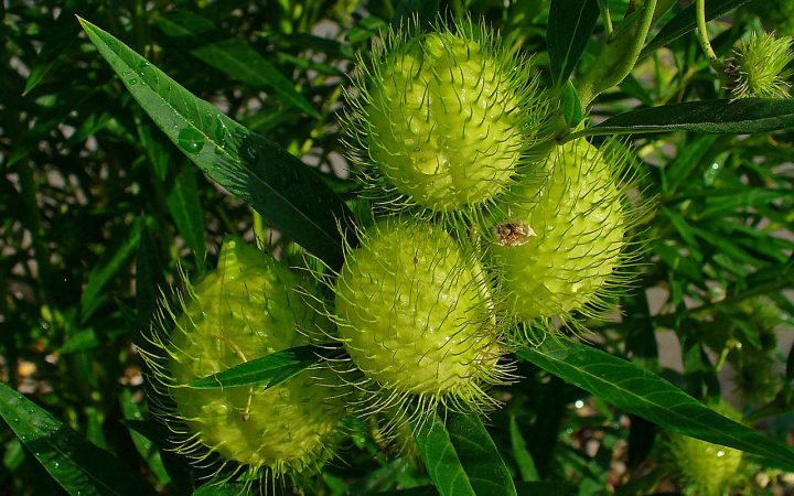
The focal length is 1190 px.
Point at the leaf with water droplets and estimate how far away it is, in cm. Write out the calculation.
Position in the image: (234, 153)
Endpoints: (79, 21), (342, 244)
Apparent size = √((342 - 79)² + (244 - 21)²) = 345 px
Physical size ≈ 9.9 cm
Distance from the camera = focal length · physical size / apparent size = 1190 · 9.9 / 345 = 34.1 cm
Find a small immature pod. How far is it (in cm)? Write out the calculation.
Position in the image: (232, 340)
Endpoints: (225, 243), (278, 476)
Apparent size = √((278 - 225)² + (476 - 243)²) = 239 px
Physical size ≈ 6.6 cm
Distance from the camera = focal length · physical size / apparent size = 1190 · 6.6 / 239 = 32.9 cm
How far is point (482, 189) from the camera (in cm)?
31.8
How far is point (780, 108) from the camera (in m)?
0.304
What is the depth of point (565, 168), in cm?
32.7
